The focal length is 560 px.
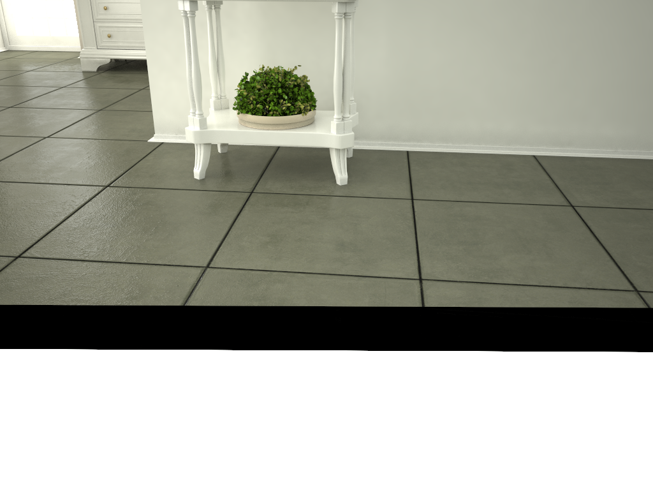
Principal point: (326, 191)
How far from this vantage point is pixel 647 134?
2.57 m

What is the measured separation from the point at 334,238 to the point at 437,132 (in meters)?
1.07

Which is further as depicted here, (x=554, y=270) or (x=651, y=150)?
(x=651, y=150)

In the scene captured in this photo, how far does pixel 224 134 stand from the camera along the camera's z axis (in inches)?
88.2

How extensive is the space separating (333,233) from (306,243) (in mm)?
115

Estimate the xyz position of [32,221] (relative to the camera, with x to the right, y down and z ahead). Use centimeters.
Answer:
(-101, 10, 193)

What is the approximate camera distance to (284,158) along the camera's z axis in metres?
2.57

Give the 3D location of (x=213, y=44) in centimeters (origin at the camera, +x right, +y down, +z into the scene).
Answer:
(-49, -64, 243)

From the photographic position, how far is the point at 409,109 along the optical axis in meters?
2.63

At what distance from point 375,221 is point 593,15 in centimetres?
137

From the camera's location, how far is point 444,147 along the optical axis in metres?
2.68

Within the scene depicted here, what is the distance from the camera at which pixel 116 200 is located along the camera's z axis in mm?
2102

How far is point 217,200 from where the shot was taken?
2.11 metres

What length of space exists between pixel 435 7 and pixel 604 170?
102 centimetres

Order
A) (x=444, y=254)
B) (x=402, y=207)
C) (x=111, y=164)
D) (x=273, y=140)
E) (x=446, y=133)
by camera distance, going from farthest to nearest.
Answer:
1. (x=446, y=133)
2. (x=111, y=164)
3. (x=273, y=140)
4. (x=402, y=207)
5. (x=444, y=254)

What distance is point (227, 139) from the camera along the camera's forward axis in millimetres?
2247

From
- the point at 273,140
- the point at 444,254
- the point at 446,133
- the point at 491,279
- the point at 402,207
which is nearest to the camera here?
the point at 491,279

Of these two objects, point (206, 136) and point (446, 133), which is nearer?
point (206, 136)

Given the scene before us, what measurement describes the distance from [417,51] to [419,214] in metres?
0.90

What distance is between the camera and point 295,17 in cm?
253

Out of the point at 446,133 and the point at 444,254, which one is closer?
the point at 444,254

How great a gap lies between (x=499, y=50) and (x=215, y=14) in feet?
4.11

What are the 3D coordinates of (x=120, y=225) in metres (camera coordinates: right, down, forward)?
(-0.70, 0.11, 1.90)
